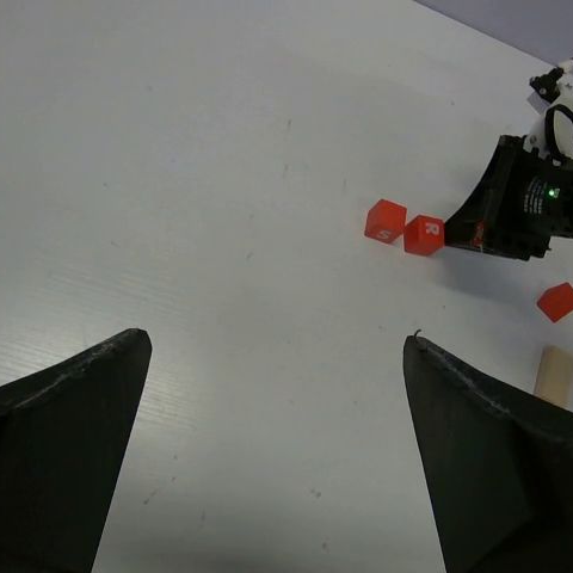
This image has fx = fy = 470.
If the image is covered over from the bottom upward, is the red block located at column 386, row 217 hidden before the plain tan block located at column 556, row 367?
Answer:
no
When shrinking the frame from the right edge only, which survives the crop longest, the plain tan block located at column 556, row 367 or the red block located at column 386, row 217?
Answer:
the red block
If the camera pans steadily, which direction, left or right, makes the plain tan block located at column 556, row 367 drop out of view soonest?
Answer:
left
Suppose the planner mirrors the frame horizontally. Which side, right or left, holds the red block located at column 386, row 217?
Answer:
left
